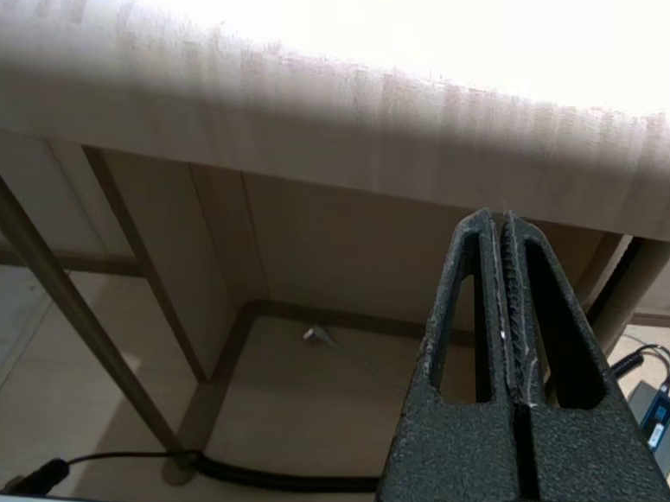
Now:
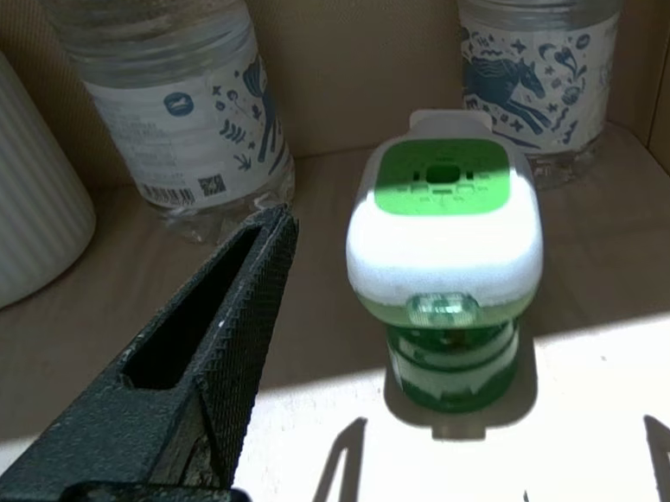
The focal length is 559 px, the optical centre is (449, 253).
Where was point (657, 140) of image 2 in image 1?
out of view
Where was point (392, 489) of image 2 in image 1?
out of view
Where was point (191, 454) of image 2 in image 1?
on the gripper
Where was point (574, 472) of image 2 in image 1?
out of view
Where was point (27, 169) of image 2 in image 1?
out of view
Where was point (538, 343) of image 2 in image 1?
out of view
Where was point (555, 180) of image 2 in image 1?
out of view
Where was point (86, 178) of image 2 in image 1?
out of view
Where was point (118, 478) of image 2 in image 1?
on the gripper
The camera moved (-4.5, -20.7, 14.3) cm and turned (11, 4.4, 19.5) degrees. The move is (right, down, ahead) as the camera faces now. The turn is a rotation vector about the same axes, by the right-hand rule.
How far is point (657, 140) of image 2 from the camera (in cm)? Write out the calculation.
In image 1: out of view, so can't triangulate
Estimated depth ~ 28.1 cm
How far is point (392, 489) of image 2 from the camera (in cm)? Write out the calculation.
In image 1: out of view, so can't triangulate
Estimated depth ~ 17.2 cm
